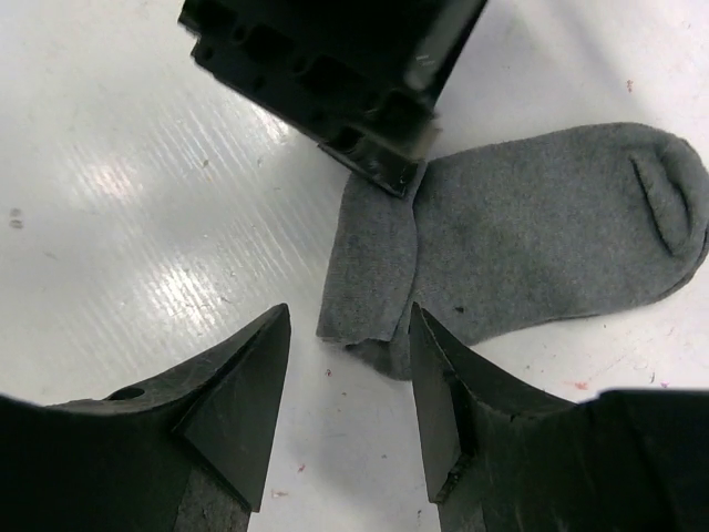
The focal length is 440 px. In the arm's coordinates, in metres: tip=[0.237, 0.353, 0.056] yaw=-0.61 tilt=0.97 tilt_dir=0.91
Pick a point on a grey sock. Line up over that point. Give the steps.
Grey sock: pixel (577, 222)
Going straight down, the gripper lands at: (346, 315)
Offset right in the picture: about 0.109 m
Offset up in the picture: about 0.043 m
Picture right, in the arm's axes = (cos(yaw), sin(yaw)) = (cos(-0.61), sin(-0.61)) = (0.820, -0.573)
Picture up, in the arm's axes = (-sin(yaw), cos(yaw)) = (0.573, 0.820)
Move = offset right * picture right + offset up * picture up = 0.109 * (0.820, -0.573) + 0.043 * (0.573, 0.820) = (0.114, -0.027) m
New position = tip + move = (0.237, 0.353) + (0.114, -0.027) = (0.351, 0.326) m
Length of the move = sqrt(0.114^2 + (-0.027)^2) = 0.117 m
Lined up already (within 0.02 m)? 0.117 >= 0.02, so no
